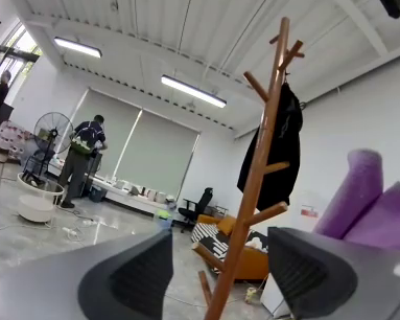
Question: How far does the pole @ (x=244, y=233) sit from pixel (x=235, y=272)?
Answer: about 0.3 feet

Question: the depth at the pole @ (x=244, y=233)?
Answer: about 0.9 feet

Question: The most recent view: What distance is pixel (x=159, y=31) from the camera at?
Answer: about 6.2 feet

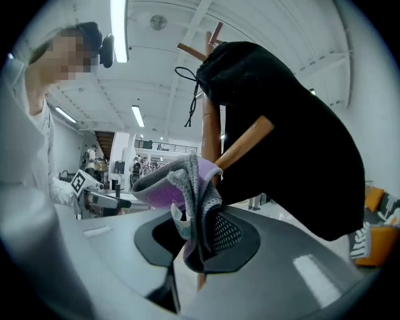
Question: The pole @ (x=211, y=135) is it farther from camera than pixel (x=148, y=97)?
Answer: no

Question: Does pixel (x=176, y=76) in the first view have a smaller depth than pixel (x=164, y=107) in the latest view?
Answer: no

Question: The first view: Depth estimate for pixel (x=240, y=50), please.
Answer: about 5.9 feet

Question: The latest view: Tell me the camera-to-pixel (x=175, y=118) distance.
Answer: about 9.9 feet

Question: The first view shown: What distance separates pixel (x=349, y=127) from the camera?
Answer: about 4.2 feet

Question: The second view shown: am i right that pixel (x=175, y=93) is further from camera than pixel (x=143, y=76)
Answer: yes

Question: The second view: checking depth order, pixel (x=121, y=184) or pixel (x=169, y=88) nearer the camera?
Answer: pixel (x=169, y=88)

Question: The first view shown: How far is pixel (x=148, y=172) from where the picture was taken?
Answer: about 13.0 feet

